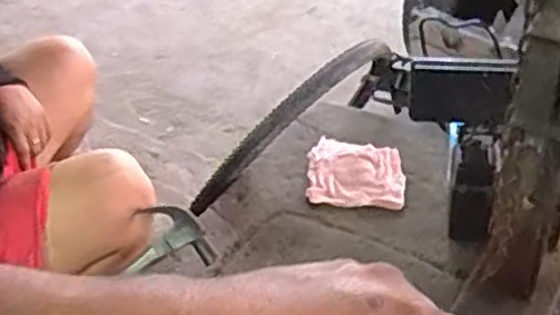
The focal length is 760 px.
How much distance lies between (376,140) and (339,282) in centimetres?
115.6

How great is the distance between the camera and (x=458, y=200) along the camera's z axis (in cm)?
120.5

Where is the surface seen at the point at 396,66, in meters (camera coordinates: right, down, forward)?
(0.263, -0.205, 1.689)

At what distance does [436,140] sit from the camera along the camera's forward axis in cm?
140.1

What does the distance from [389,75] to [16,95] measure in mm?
843

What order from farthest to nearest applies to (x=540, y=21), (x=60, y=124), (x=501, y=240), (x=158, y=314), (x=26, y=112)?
(x=60, y=124) > (x=26, y=112) > (x=501, y=240) > (x=540, y=21) > (x=158, y=314)

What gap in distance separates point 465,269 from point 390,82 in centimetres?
60.8

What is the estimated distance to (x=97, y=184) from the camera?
1.106 m

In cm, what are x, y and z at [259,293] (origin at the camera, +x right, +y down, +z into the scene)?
(-0.8, 5.7, 32.1)

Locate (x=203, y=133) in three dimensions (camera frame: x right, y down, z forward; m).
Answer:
(-0.293, -0.094, 2.930)

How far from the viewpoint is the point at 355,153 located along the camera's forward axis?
4.720 ft

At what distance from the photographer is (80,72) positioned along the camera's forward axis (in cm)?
132.3

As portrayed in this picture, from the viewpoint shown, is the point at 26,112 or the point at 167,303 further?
the point at 26,112

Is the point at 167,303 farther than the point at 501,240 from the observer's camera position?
No

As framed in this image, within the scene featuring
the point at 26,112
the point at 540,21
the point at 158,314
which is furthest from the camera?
the point at 26,112

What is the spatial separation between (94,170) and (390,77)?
0.813 meters

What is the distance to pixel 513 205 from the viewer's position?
943mm

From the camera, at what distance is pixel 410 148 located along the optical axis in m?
1.426

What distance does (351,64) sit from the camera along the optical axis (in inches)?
57.00

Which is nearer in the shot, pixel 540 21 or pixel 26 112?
pixel 540 21

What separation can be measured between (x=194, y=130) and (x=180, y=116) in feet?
0.266

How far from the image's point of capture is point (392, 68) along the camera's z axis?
1.651m

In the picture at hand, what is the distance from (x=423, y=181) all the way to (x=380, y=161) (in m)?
0.092
